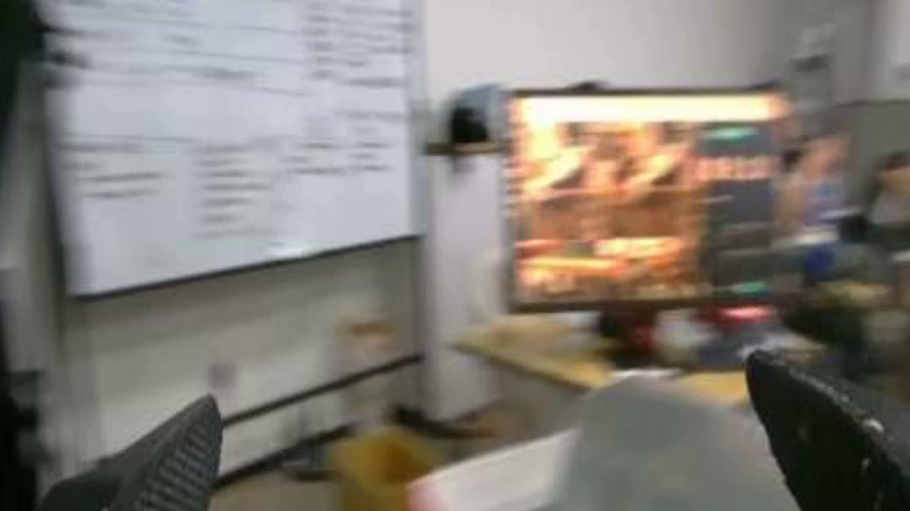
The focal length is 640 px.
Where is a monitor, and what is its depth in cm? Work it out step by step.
Position in the image: (639, 191)
Opposite edges: (508, 200), (772, 200)
Size in the image = 772 − 508 = 264 px
True size ≈ 55.5 cm
Distance = focal length × true size ÷ size in the image = 640 × 55.5 ÷ 264 = 134.5 cm
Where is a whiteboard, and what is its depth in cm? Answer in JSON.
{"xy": [228, 102], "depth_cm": 226.6}
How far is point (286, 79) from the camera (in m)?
2.405
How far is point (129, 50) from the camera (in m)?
2.023
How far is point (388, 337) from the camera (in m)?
3.248
